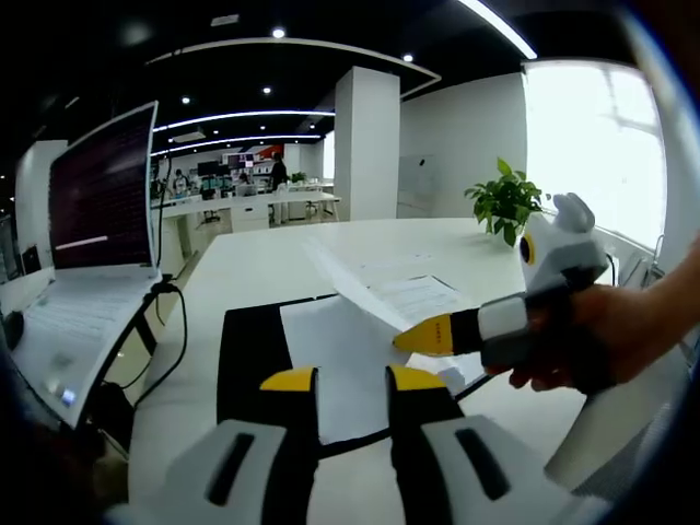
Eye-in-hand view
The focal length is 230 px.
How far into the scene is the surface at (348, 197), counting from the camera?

291.9 cm

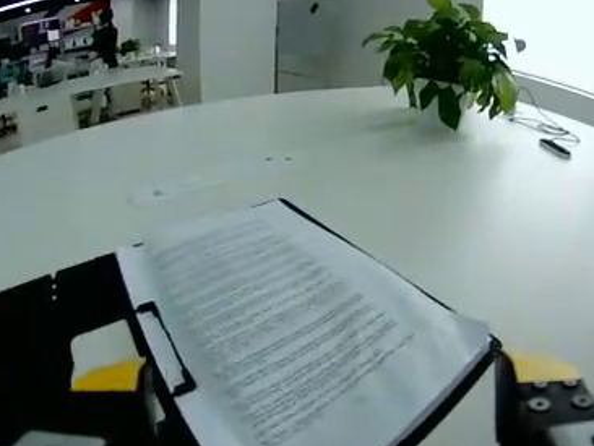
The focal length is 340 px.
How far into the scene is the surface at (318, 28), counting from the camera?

292.3 cm

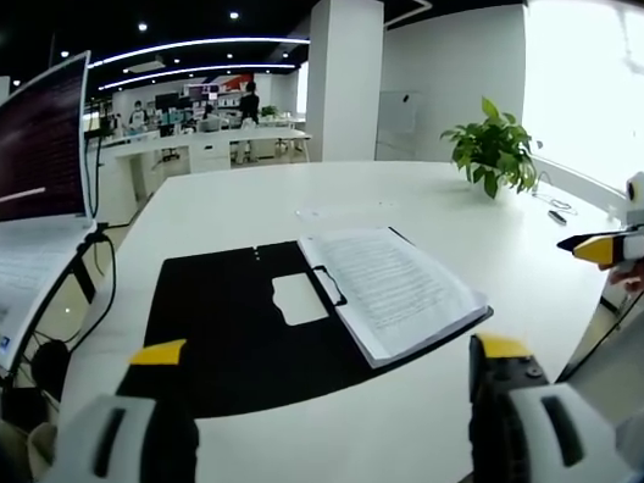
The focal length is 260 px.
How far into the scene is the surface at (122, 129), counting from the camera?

394.9 cm

